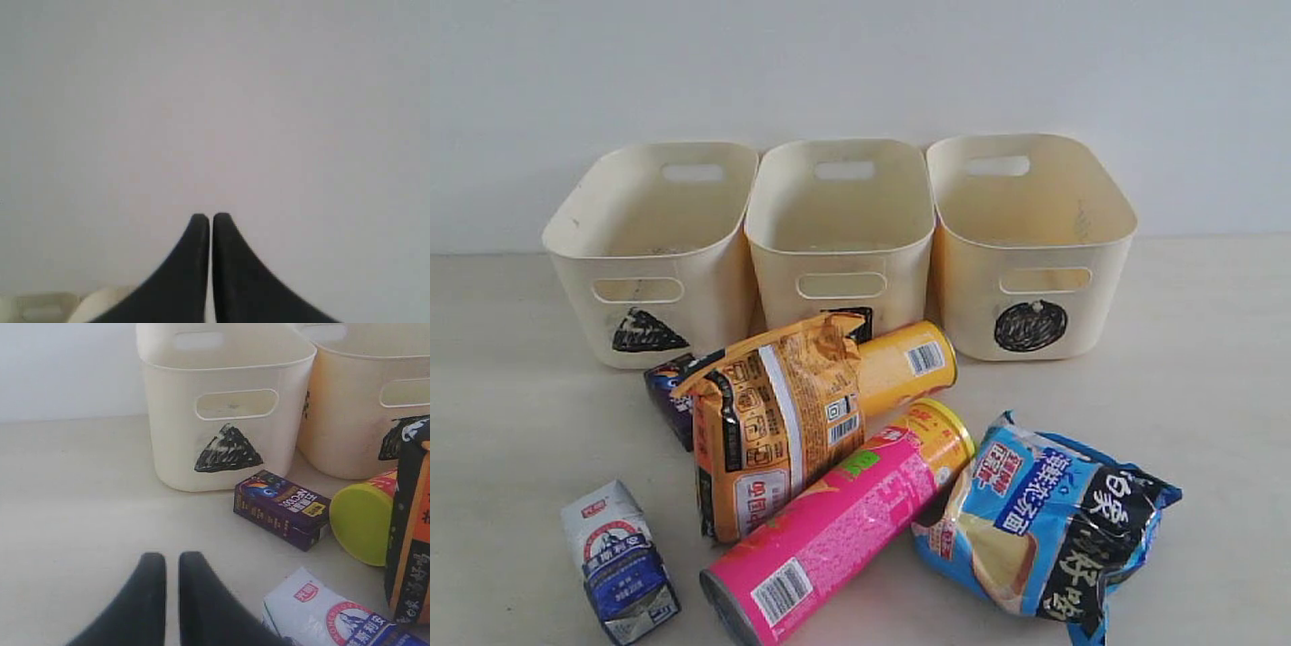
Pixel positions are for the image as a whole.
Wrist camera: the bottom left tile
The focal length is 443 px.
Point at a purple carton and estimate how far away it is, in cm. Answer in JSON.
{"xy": [281, 507], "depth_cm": 40.2}
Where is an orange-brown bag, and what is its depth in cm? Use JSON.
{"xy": [428, 528], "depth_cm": 26.9}
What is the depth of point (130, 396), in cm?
66.2
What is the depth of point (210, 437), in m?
0.44
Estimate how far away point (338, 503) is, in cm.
37.5
